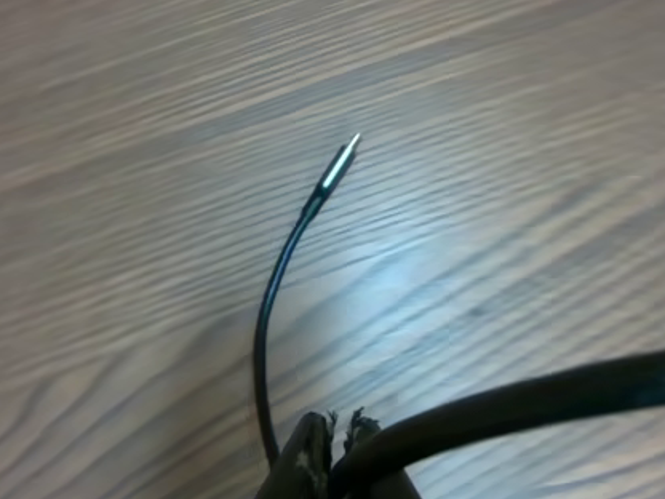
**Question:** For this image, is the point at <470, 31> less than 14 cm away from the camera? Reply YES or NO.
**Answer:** NO.

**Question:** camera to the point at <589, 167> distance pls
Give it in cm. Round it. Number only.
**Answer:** 25

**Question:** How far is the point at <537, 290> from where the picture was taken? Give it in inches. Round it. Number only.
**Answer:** 9

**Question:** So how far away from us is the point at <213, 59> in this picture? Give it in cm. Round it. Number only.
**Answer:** 26

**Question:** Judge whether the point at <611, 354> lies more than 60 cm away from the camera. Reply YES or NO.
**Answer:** NO.

